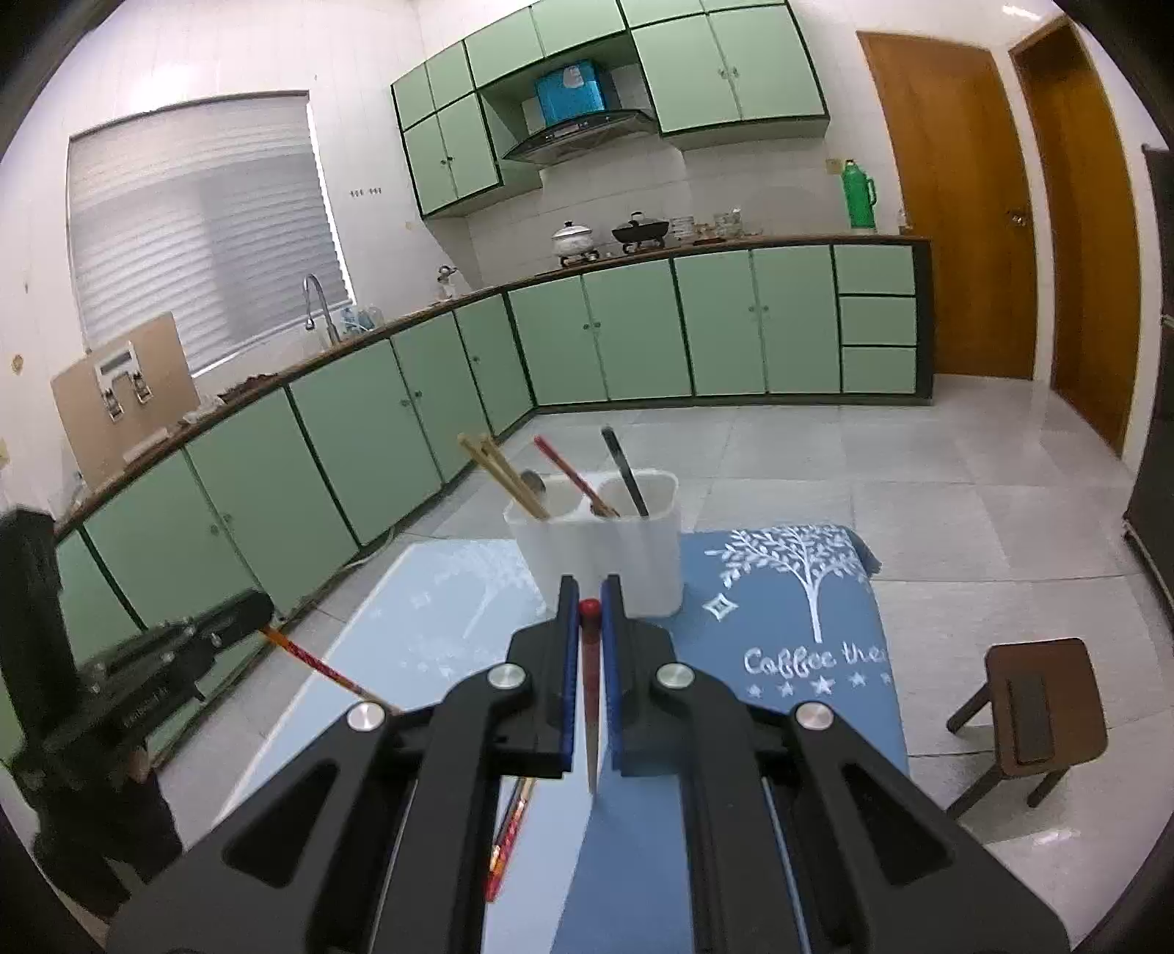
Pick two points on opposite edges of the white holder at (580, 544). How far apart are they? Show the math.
Real size ≈ 14.5 cm
Opposite edges: (519, 548), (679, 541)
Size in the image = sqrt((679 - 519)^2 + (548 - 541)^2) = 160 px
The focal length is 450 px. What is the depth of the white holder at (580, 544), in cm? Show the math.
Depth = focal length * real size / size in the image = 450 * 14.5 / 160 = 40.8 cm
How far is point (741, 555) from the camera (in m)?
0.460
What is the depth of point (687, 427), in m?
2.020
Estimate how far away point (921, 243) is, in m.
1.307
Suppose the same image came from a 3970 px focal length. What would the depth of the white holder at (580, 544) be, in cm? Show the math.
Depth = focal length * real size / size in the image = 3970 * 14.5 / 160 = 359.8 cm
